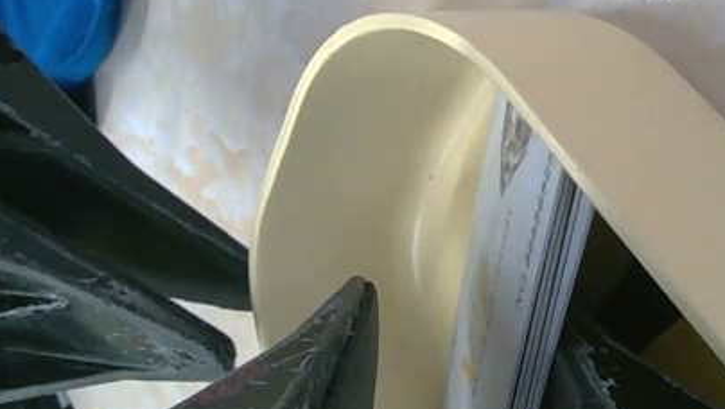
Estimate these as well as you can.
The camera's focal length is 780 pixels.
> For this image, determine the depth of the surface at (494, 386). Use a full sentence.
From the viewpoint of this photo, the surface at (494, 386) is 12.7cm away.
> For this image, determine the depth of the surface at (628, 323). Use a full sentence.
From the viewpoint of this photo, the surface at (628, 323) is 12.9cm away.
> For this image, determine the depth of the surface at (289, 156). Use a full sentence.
From the viewpoint of this photo, the surface at (289, 156) is 14.5cm away.
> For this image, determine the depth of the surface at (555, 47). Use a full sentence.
From the viewpoint of this photo, the surface at (555, 47) is 10.5cm away.
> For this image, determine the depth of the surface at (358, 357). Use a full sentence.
From the viewpoint of this photo, the surface at (358, 357) is 11.7cm away.
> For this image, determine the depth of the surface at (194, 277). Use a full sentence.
From the viewpoint of this photo, the surface at (194, 277) is 17.9cm away.
